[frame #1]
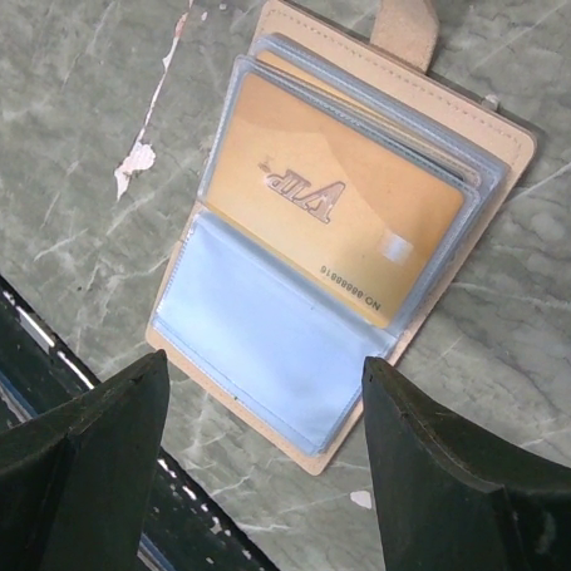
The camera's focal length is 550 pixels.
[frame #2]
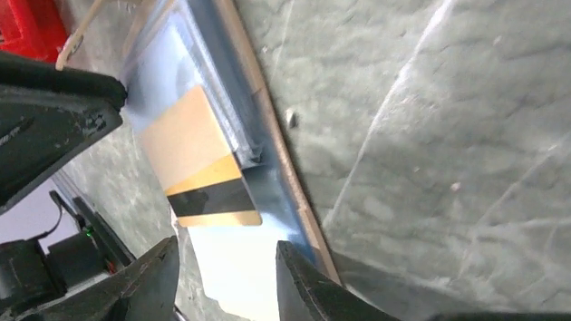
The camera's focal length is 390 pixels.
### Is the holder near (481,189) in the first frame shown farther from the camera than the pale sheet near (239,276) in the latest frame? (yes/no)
No.

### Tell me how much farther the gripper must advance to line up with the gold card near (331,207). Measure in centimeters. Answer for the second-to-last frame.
6.0

